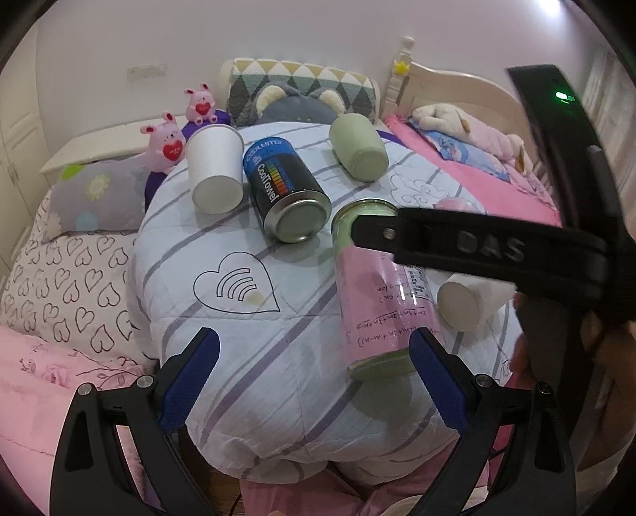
[request] Next: the green cup at (358, 147) or the white paper cup at (216, 170), which is closer to the camera?
[reply] The white paper cup is closer.
[request] I want to know how far the round table at (254, 341) is from the printed label at (381, 293). No need to be exact.
[reply] About 0.09m, straight-line.
[request] Which of the printed label at (381, 293) and the round table at (254, 341) is the camera farther from?
[reply] The round table is deeper.
[request] How far would I have to move to get from the white paper cup at (216, 170) to the green cup at (358, 147) in a straight line? No need to be exact.
[reply] Roughly 0.20m.
[request] Say whether the blue CoolTowel can at (284, 190) is located less than 0.1m from the camera that shot this. Yes or no?
[reply] No.
